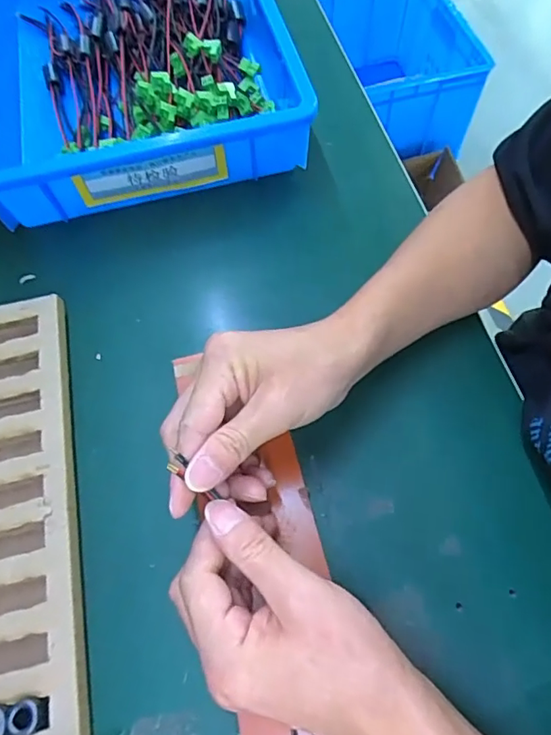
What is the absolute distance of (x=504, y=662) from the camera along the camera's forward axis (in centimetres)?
31.9

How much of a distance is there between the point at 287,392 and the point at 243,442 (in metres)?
0.036

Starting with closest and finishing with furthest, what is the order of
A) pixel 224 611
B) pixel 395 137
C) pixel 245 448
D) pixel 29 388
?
pixel 224 611
pixel 245 448
pixel 29 388
pixel 395 137

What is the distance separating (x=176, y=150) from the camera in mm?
412

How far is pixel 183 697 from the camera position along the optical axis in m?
0.324

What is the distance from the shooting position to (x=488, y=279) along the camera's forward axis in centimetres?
37.1

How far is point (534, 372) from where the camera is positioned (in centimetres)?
41.8

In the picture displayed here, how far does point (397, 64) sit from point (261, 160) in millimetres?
940

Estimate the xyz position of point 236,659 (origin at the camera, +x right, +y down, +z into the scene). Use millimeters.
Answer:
(-18, 133, 247)

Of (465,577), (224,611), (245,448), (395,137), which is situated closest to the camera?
(224,611)

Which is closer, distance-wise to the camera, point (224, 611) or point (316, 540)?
point (224, 611)

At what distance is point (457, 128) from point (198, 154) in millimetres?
809

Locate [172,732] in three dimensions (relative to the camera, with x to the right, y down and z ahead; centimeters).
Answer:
(-6.0, 21.1, 31.5)

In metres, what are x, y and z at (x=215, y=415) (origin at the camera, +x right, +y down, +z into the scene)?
(-0.034, 0.026, 0.292)

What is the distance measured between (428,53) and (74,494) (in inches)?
46.23

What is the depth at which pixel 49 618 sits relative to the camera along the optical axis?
315 millimetres

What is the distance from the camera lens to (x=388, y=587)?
0.341 m

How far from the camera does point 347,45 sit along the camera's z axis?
116.6 centimetres

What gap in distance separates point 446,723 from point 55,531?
0.795 feet

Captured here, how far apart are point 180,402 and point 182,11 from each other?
452mm

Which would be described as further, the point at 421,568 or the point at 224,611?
the point at 421,568

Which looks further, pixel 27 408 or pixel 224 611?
pixel 27 408

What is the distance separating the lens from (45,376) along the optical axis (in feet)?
1.236
